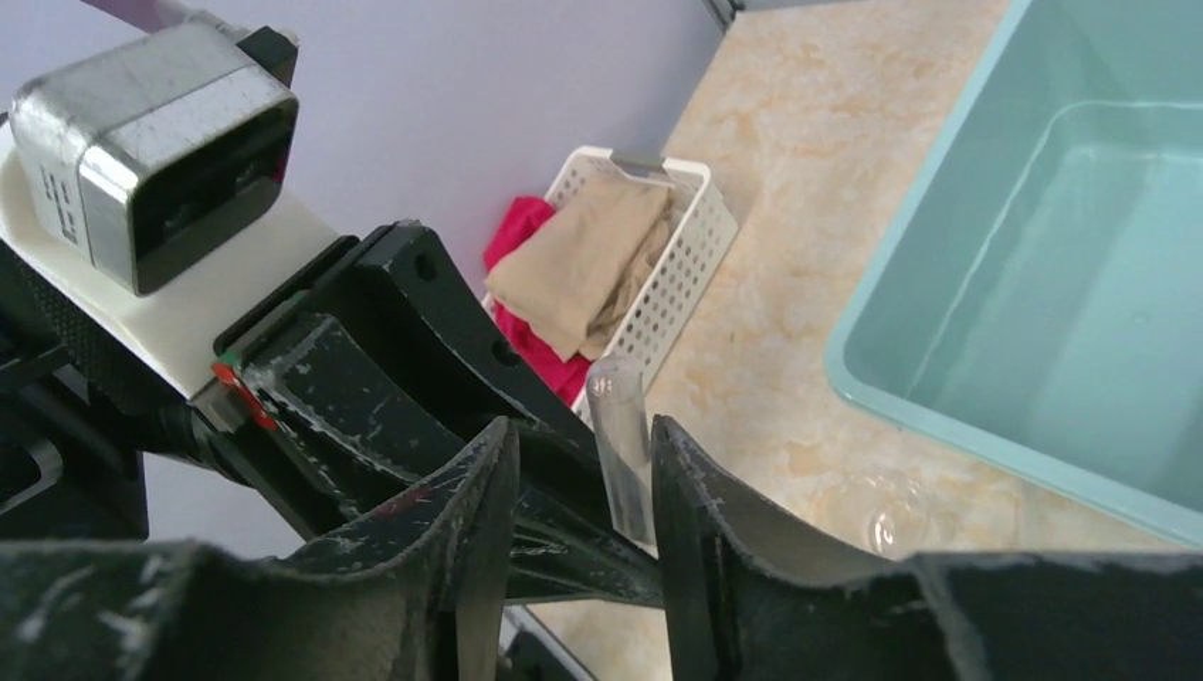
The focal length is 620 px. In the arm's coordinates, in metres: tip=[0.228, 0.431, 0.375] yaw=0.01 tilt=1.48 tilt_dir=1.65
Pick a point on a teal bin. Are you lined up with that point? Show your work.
Teal bin: pixel (1016, 341)
Spot straight below the gripper: (613, 445)
Error right in the picture ≈ 0.110 m
Error up in the picture ≈ 0.169 m
Picture right, in the arm's axes = (cos(yaw), sin(yaw)) = (cos(0.01), sin(0.01)) = (1.000, 0.010)
Picture up, in the arm's axes = (-sin(yaw), cos(yaw)) = (-0.010, 1.000)
Move = error right · picture right + error up · picture up = 0.110 · (1.000, 0.010) + 0.169 · (-0.010, 1.000) = (0.108, 0.170) m
Goal = tip + move = (0.228, 0.431) + (0.108, 0.170) = (0.336, 0.601) m
Length of the move = √(0.108² + 0.170²) = 0.201 m
Lined up (within 0.02 m)? 0.201 ≥ 0.02, so no
